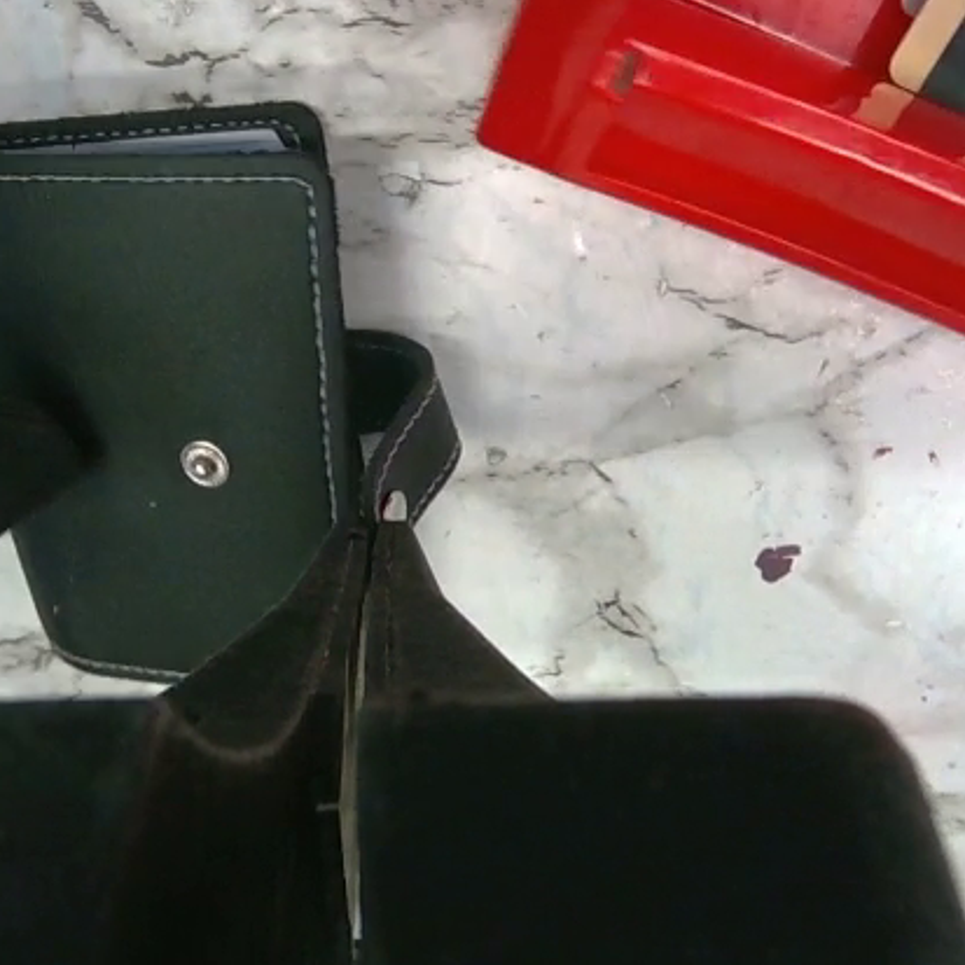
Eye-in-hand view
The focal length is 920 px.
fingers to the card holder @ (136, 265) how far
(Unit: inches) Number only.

2.3

